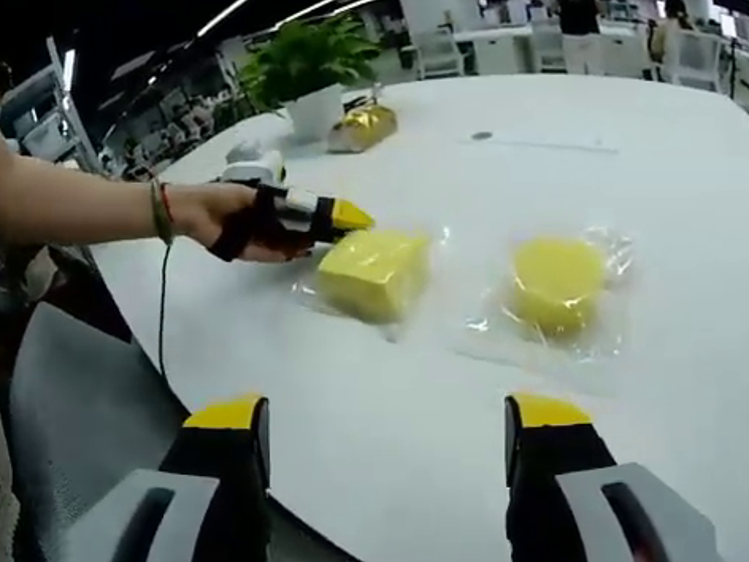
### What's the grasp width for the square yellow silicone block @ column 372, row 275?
About 105 mm, judging by the image.

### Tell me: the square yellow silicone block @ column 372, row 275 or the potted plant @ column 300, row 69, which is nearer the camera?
The square yellow silicone block is in front.

